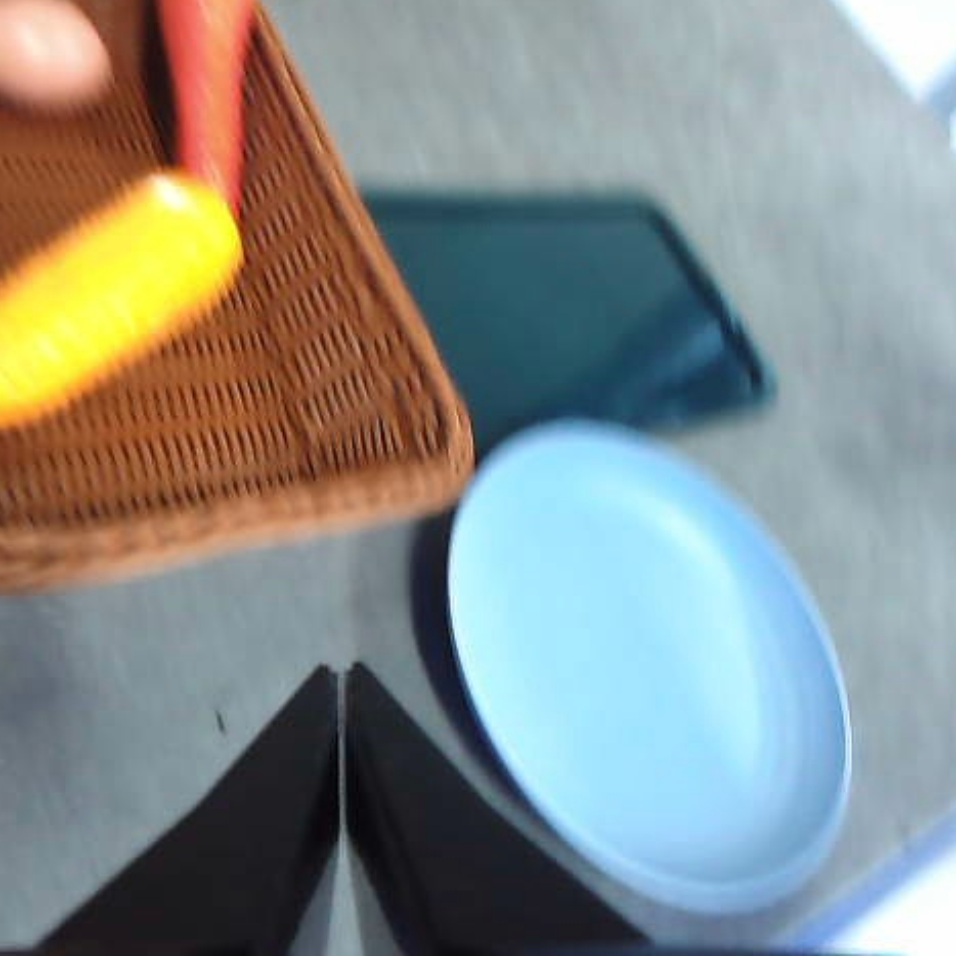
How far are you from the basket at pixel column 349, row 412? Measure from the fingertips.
24.9cm
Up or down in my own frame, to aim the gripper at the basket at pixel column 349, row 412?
down
